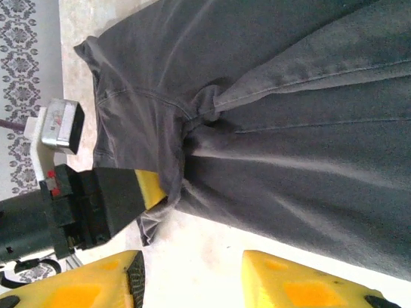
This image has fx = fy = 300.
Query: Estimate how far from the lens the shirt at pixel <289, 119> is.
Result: I'd estimate 21.4 cm.
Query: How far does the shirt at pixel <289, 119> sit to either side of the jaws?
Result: 7.1 cm to the right, approximately.
